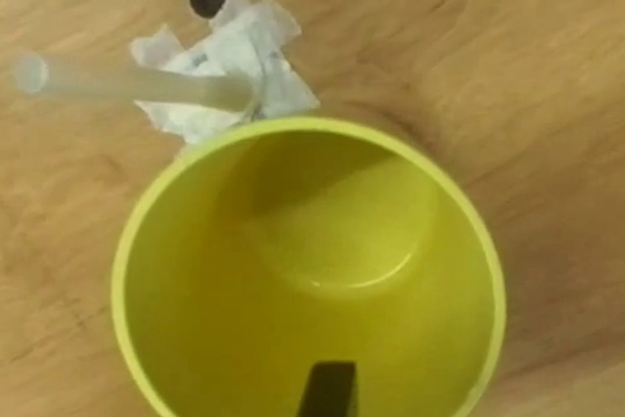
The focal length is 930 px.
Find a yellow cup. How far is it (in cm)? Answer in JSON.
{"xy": [309, 296], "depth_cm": 26.7}
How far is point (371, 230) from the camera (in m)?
0.263
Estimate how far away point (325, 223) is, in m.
0.262
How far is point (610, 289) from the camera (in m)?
0.273
